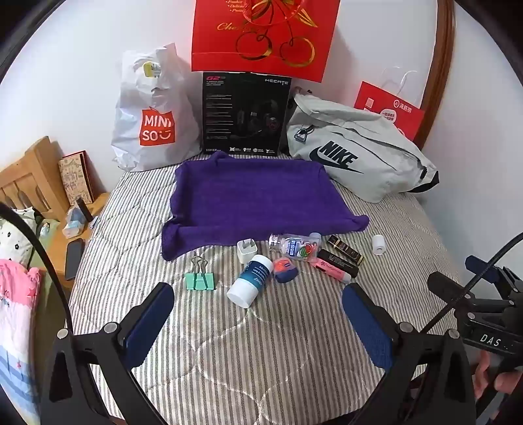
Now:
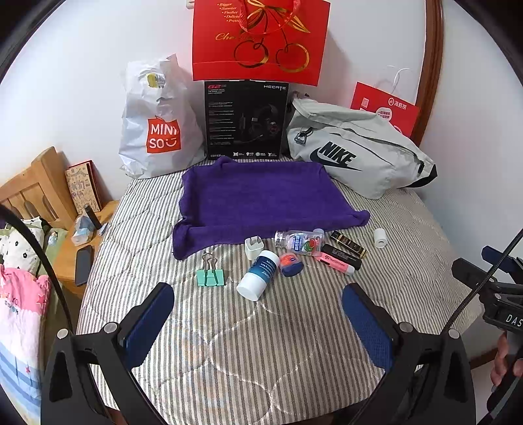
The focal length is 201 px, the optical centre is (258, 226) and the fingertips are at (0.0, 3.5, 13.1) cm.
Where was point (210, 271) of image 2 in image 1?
[199, 275]
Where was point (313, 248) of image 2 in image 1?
[309, 253]
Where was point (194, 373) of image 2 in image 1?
[181, 380]
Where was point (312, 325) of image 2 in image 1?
[305, 335]
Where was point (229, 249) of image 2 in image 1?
[221, 251]
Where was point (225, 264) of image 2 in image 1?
[216, 267]
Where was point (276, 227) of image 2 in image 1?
[271, 229]
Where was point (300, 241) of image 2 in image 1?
[296, 245]
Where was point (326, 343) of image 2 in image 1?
[318, 353]
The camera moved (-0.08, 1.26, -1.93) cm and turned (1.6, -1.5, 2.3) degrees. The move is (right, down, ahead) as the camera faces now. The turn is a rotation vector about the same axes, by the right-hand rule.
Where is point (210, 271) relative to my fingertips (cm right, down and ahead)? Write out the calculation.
Match in image 1: (199, 275)
Lens distortion: small
Corrected for the turn = (199, 275) rotated by (-1.6, 1.5, -2.3) degrees = (206, 283)
Parallax in y = 283 - 271 = 12 px
Pixels from centre = 283 - 226 = 57 px
Depth = (focal length * move down - pixels from centre * move ahead) / parallax = (201 * 1.26 - 57 * (-1.93)) / 12 = (253.26 - (-110.01)) / 12 = 363.27 / 12 = 30.3 cm
Right of the camera: about -7.6 cm
Down from the camera: about 7.0 cm
Offset = (right, down, depth) - fingertips = (-7.6, 7.0, 30.3) - (0.0, 3.5, 13.1) = (-7.6, 3.5, 17.2) cm
Would closing now pinch that exact spot? no
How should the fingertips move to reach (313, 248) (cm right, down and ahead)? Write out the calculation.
Match in image 1: (309, 253)
Lens distortion: small
Corrected for the turn = (309, 253) rotated by (-1.6, 1.5, -2.3) degrees = (316, 257)
Parallax in y = 257 - 248 = 9 px, too small to triangulate
Depth: about 32.3 cm
Right of the camera: about 9.1 cm
Down from the camera: about 3.5 cm
Offset = (right, down, depth) - fingertips = (9.1, 3.5, 32.3) - (0.0, 3.5, 13.1) = (9.1, 0.0, 19.2) cm
Would closing now pinch that exact spot? no
